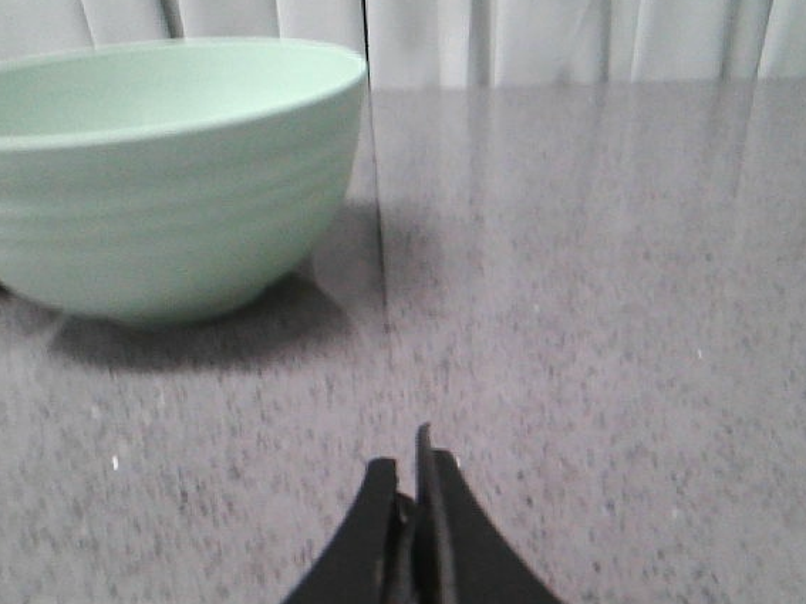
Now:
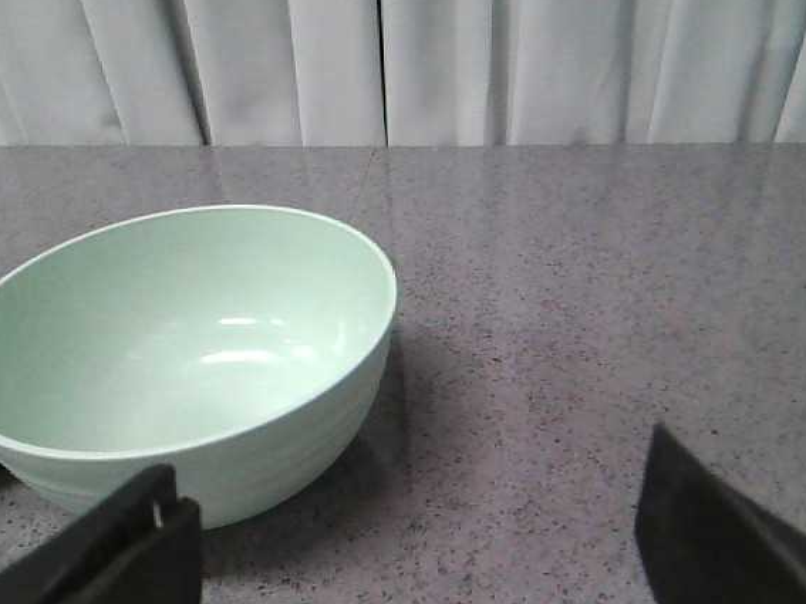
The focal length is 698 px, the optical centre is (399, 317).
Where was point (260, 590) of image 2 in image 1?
[218, 378]
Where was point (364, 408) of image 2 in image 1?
[333, 186]
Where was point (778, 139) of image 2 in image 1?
[761, 74]
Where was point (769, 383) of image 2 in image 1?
[764, 225]
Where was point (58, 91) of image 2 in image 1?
[39, 37]
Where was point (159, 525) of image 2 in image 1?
on the gripper
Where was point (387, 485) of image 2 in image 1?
[360, 302]
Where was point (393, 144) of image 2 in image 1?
[375, 87]
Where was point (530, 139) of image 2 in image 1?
[514, 80]
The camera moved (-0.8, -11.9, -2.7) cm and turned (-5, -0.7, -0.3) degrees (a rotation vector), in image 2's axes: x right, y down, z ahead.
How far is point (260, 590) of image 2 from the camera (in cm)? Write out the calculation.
In image 1: (218, 378)
Lens distortion: small
Corrected for the turn = (218, 378) rotated by (5, 0.7, 0.3) degrees = (228, 316)
Shift in y = 316 - 590 = -274 px
Pixels from centre = 316 - 317 = -1 px
Depth = (focal length * move down - pixels from centre * move ahead) / shift = (698 * (-11.9) - (-1) * (-2.7)) / (-274) = (-8306.2 - 2.7) / (-274) = -8308.9 / (-274) = 30.3 cm
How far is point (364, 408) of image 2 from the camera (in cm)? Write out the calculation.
In image 1: (333, 186)
Lens distortion: small
Corrected for the turn = (333, 186) rotated by (5, 0.7, 0.3) degrees = (341, 122)
Shift in y = 122 - 408 = -286 px
Pixels from centre = 122 - 317 = -195 px
Depth = (focal length * move down - pixels from centre * move ahead) / shift = (698 * (-11.9) - (-195) * (-2.7)) / (-286) = (-8306.2 - 526.5) / (-286) = -8832.7 / (-286) = 30.9 cm
